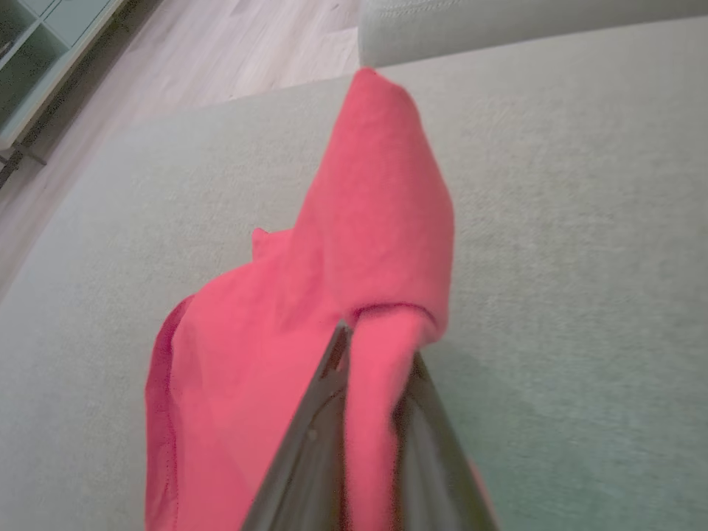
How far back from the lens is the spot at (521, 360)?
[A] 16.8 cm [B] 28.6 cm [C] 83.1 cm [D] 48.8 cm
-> A
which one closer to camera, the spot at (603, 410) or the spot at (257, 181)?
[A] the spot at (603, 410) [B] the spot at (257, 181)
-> A
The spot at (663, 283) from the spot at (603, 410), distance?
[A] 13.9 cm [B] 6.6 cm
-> B
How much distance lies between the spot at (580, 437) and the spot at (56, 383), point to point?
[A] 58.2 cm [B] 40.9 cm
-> B
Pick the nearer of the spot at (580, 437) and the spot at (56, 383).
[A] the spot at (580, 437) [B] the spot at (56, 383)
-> A
